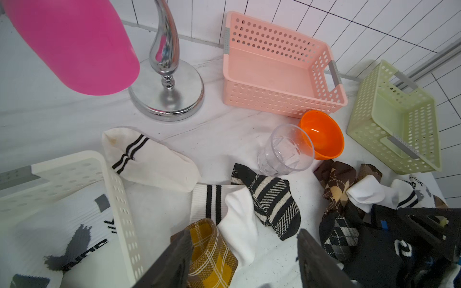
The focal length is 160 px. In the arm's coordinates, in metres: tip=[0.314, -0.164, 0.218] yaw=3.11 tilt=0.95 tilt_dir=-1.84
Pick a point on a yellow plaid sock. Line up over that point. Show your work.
Yellow plaid sock: at (212, 252)
Going straight down, the gripper lands at: (203, 230)
Gap right in the picture ≈ 0.007 m
Gap up in the picture ≈ -0.023 m
Picture right, in the arm's axes = (cos(yaw), sin(yaw)) = (cos(3.11), sin(3.11)) = (-1.000, 0.032)
Picture up, in the arm's axes = (-sin(yaw), cos(yaw)) = (-0.032, -1.000)
Move = gap right * picture right + gap up * picture up = 0.007 * (-1.000, 0.032) + (-0.023) * (-0.032, -1.000) = (-0.006, 0.023) m
New position = tip + move = (0.314, -0.164) + (-0.006, 0.023) = (0.308, -0.141) m
Length of the move = sqrt((-0.006)^2 + 0.023^2) = 0.024 m
Lined up before the move (within 0.02 m)? 0.024 >= 0.02, so no
